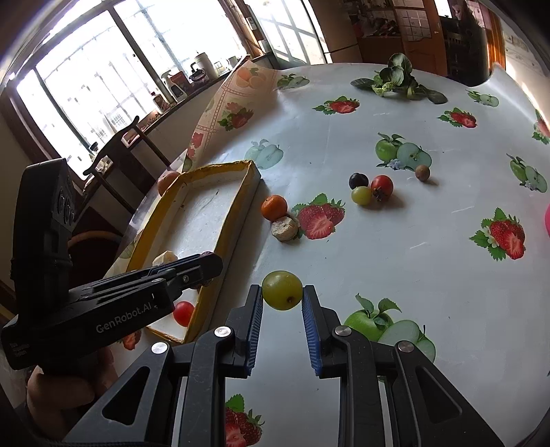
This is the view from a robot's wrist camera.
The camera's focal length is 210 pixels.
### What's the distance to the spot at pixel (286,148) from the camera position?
36.5cm

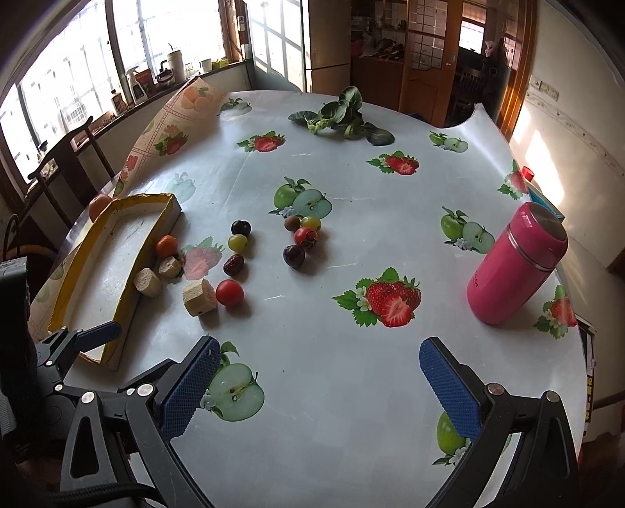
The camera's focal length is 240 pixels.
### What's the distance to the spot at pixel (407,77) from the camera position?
146.7cm

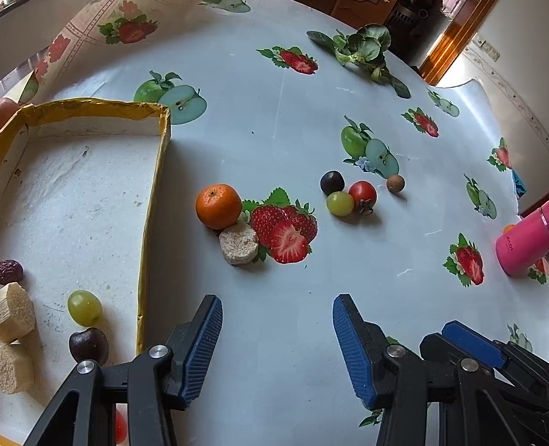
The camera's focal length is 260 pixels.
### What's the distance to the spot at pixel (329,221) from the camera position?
24.4cm

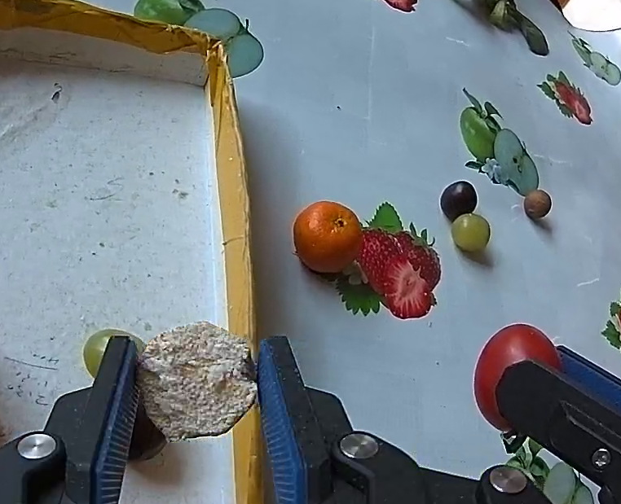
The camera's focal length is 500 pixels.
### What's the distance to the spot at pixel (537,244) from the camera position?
35.7cm

